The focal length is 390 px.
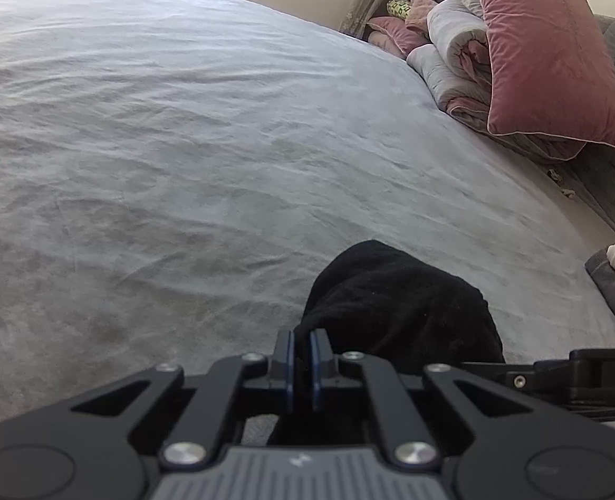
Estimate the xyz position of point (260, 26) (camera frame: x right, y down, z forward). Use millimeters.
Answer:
(-116, -565, 879)

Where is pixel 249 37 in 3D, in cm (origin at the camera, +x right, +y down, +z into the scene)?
(-12.1, -44.5, 73.7)

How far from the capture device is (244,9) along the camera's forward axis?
1031 mm

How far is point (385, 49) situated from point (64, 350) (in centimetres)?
201.5

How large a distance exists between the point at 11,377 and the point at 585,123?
3.326 feet

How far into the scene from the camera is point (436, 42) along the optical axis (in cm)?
101.8

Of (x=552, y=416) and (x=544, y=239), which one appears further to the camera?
(x=544, y=239)

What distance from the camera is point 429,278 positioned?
0.627 ft

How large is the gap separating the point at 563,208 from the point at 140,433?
90.0 cm

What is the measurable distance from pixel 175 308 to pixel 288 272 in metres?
0.084

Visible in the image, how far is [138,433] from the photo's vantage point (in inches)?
2.56

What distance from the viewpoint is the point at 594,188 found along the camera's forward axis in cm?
91.7

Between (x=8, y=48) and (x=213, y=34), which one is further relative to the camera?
(x=213, y=34)

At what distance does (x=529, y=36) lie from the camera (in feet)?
2.356

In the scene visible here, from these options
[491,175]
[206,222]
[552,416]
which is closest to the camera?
[552,416]

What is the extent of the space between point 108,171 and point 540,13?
997mm

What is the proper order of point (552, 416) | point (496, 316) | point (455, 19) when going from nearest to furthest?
point (552, 416)
point (496, 316)
point (455, 19)

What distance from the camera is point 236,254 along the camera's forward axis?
0.838ft

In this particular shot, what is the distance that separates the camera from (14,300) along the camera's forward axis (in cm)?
16.0

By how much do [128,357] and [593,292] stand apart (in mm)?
619

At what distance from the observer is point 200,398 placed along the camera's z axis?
77 mm

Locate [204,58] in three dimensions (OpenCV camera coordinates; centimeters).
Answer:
(-15.4, -28.9, 53.2)

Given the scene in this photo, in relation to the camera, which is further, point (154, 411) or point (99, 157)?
point (99, 157)
